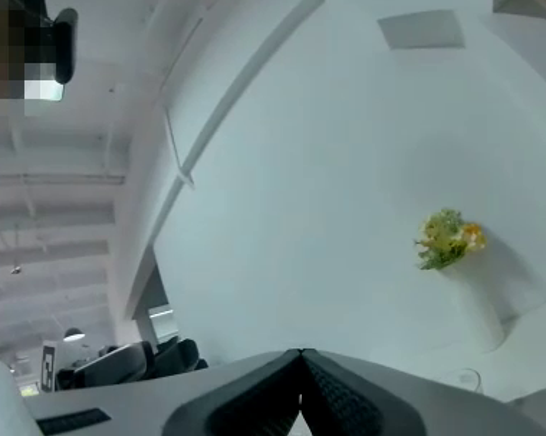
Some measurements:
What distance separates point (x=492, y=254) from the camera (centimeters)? approximately 37.0 cm
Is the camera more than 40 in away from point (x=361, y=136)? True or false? false
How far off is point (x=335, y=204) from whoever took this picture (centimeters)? approximately 69.8 cm
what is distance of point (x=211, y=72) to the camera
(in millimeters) approximately 1186 mm
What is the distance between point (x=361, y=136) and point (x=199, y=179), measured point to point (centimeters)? approximately 101.9 cm
